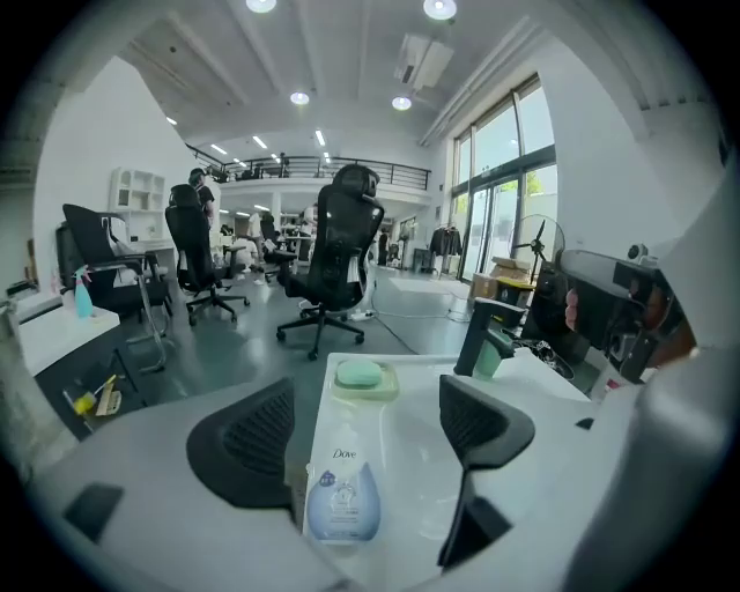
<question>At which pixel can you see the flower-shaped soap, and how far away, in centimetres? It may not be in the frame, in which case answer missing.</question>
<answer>missing</answer>
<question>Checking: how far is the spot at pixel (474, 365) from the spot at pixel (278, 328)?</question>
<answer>That's roughly 130 cm.</answer>
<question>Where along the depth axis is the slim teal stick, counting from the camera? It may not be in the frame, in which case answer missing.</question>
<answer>missing</answer>
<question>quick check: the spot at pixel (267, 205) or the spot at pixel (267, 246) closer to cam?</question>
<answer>The spot at pixel (267, 246) is the nearer one.</answer>
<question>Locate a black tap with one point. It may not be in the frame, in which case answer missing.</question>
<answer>(482, 334)</answer>
